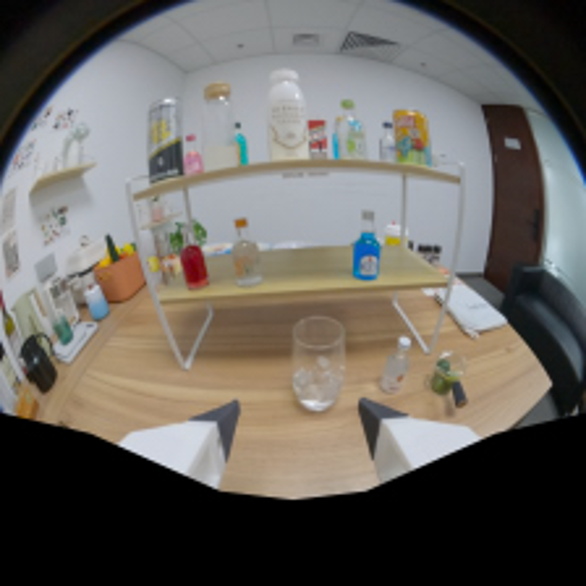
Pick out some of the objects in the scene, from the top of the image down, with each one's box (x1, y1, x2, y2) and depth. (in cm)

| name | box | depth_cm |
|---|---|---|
| white bottle | [267, 71, 309, 160] | 21.4 |
| glass jar | [201, 84, 238, 173] | 24.1 |
| black beverage can | [146, 97, 183, 183] | 22.2 |
| yellow beverage can | [392, 110, 432, 167] | 21.5 |
| white bottle | [379, 123, 395, 162] | 31.5 |
| wooden two-tier shelf | [126, 160, 466, 369] | 36.6 |
| blue liquid bottle | [353, 209, 379, 280] | 30.1 |
| small clear bottle | [233, 217, 262, 288] | 30.4 |
| red liquid bottle | [181, 228, 209, 290] | 31.1 |
| orange basket | [94, 254, 146, 301] | 63.4 |
| clear drinking glass | [293, 317, 345, 411] | 31.1 |
| white bottle | [379, 337, 411, 392] | 29.7 |
| glass strainer with limes | [429, 351, 466, 395] | 28.5 |

